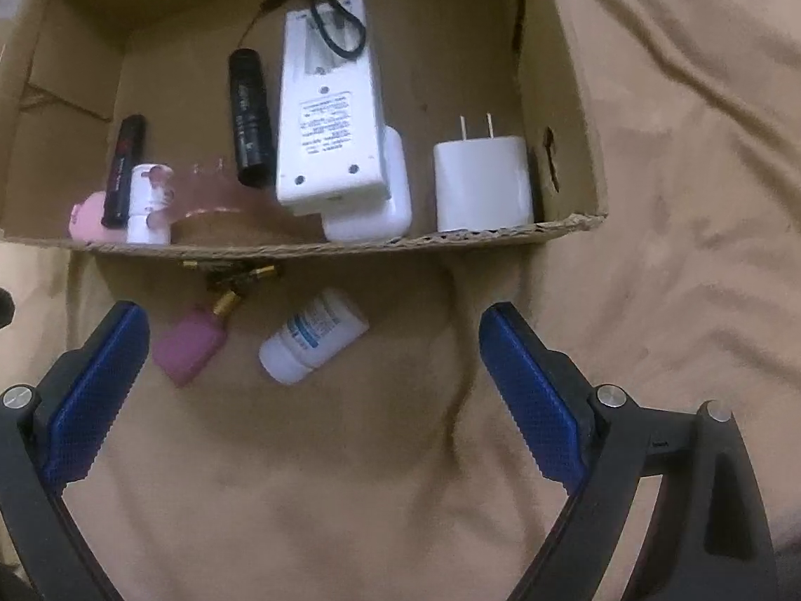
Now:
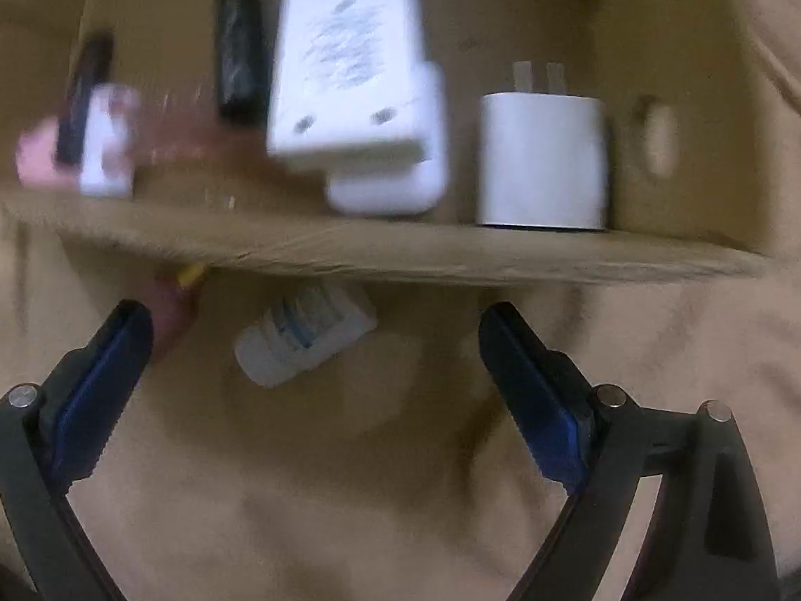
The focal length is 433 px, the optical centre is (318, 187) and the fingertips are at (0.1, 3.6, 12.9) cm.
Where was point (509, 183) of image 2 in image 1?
[455, 209]
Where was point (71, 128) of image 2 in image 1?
[117, 195]
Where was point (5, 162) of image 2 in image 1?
[61, 224]
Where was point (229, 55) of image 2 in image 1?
[243, 132]
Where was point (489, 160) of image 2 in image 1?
[441, 193]
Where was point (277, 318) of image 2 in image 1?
[291, 327]
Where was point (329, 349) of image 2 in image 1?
[332, 348]
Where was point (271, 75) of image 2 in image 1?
[275, 145]
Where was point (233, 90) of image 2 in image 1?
[248, 159]
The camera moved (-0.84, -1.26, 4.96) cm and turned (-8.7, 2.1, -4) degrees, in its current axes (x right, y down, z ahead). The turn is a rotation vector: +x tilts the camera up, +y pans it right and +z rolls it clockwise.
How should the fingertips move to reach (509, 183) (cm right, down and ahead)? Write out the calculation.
Same point in image 1: (455, 209)
Lens distortion: too large to triangulate
Depth ≈ 12.0 cm
Right of the camera ≈ 5.7 cm
Down from the camera ≈ -0.1 cm
From the fingertips = (right, down, depth) − fingertips = (5.7, -0.1, 12.0) − (0.1, 3.6, 12.9) = (5.6, -3.7, -0.9) cm
Would closing now pinch that exact spot? no
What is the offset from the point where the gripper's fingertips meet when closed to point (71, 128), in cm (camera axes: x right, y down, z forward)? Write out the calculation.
Same point in image 1: (117, 195)
Lens distortion: too large to triangulate
Depth ≈ 18.5 cm
Right of the camera ≈ -12.0 cm
Down from the camera ≈ -2.9 cm
From the fingertips = (right, down, depth) − fingertips = (-12.0, -2.9, 18.5) − (0.1, 3.6, 12.9) = (-12.1, -6.5, 5.6) cm
Would closing now pinch that exact spot? no
